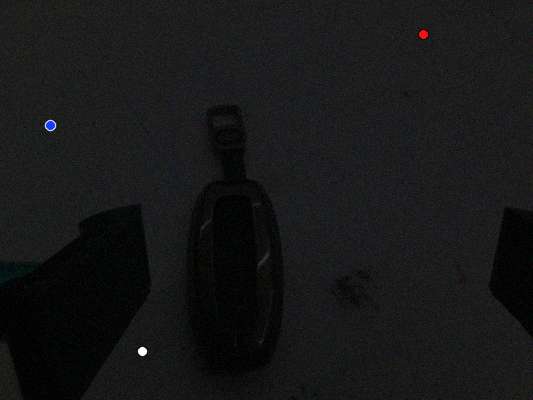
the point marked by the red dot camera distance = 31.4 cm
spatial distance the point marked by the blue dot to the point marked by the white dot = 15.3 cm
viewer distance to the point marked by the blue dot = 22.1 cm
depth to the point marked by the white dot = 14.4 cm
